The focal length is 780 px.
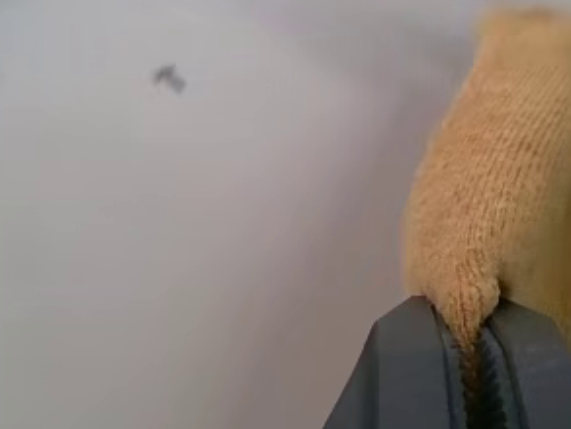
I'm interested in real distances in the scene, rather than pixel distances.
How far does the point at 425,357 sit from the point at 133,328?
7.3cm

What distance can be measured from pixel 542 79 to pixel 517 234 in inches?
2.37

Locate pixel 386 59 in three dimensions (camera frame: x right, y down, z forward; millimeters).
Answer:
(30, -45, 227)

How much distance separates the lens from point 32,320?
13.1cm

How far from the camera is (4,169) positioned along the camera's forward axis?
15.3 cm

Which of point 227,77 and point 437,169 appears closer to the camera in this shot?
point 437,169

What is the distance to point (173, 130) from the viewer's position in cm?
17.7

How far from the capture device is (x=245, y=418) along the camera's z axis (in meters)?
0.127

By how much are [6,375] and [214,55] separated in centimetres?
10.6

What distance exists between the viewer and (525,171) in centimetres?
11.6

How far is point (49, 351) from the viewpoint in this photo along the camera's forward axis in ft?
0.418

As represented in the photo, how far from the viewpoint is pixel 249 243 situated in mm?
157

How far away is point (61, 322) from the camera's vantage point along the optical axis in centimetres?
13.2

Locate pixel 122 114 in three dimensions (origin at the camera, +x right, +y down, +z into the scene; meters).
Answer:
(-0.035, -0.022, 0.175)

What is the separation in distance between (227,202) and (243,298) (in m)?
0.026

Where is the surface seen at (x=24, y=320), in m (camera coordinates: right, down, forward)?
(-0.042, 0.017, 0.130)

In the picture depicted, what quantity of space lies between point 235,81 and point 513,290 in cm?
11.8

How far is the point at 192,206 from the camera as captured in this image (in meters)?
0.161

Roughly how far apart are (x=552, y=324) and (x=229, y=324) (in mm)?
73
